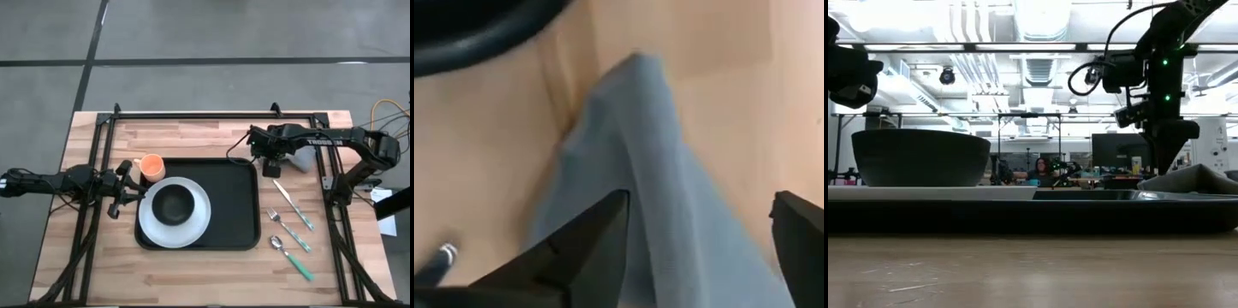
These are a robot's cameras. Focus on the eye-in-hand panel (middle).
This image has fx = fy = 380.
How far left or right should I steer the arm to line up with the napkin at [652, 173], in m?
Left: 0.020 m

depth from camera for the napkin at [652, 173]
[m]
Around 0.168 m

